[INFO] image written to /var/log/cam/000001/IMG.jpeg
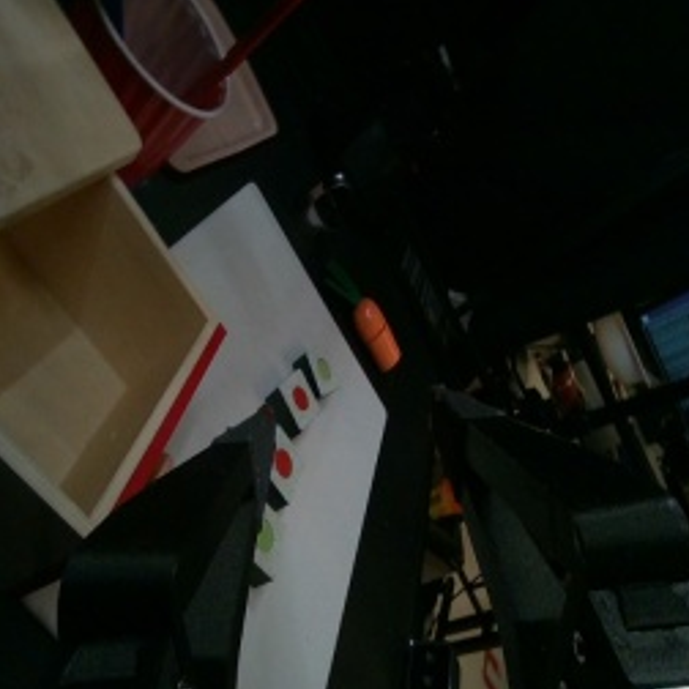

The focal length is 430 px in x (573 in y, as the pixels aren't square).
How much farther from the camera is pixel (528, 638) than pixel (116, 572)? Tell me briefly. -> About 2.9 cm.
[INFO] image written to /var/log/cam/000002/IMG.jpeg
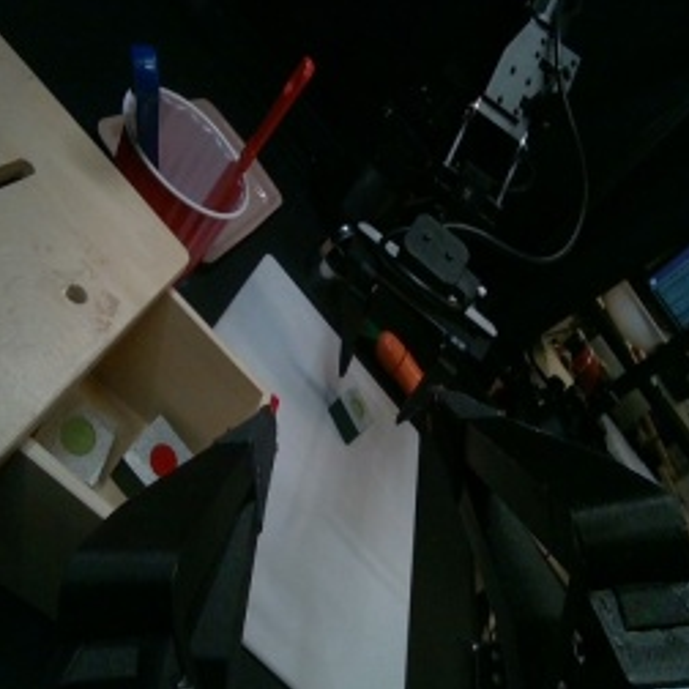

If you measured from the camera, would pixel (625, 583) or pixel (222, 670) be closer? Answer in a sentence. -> Pixel (625, 583) is in front.
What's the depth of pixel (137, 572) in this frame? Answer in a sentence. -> I'd say 7.0 cm.
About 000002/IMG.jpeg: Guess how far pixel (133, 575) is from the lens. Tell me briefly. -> Roughly 7.0 cm.
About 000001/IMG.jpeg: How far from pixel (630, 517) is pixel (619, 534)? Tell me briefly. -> Looks like 0.3 cm.
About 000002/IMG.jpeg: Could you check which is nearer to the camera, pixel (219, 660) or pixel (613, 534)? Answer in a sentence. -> It looks like pixel (613, 534) is nearer.
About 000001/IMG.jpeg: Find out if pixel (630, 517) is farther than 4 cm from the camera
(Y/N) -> Y.
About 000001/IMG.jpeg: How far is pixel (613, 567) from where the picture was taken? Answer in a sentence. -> It's 7.1 cm away.
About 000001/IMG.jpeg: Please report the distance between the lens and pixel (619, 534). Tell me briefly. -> Depth: 7.1 cm.
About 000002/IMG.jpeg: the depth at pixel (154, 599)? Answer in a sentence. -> It's 6.9 cm away.
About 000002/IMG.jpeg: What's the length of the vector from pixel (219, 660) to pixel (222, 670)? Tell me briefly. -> Around 0.2 cm, point to point.
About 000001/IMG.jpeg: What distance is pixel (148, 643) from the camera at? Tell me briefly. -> 6.8 cm from the camera.
